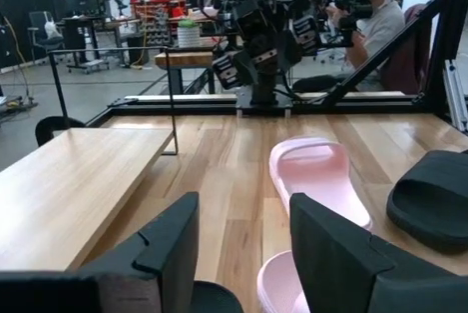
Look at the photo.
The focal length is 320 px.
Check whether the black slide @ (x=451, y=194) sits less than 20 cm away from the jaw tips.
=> no
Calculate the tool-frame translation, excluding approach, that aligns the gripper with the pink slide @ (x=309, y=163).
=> right by 112 mm, down by 109 mm
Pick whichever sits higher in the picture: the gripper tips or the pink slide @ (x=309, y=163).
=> the pink slide @ (x=309, y=163)
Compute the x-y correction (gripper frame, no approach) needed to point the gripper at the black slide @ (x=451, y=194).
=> right by 234 mm, down by 101 mm
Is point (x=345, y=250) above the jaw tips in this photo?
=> no
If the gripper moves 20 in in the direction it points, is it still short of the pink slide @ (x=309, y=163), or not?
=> no
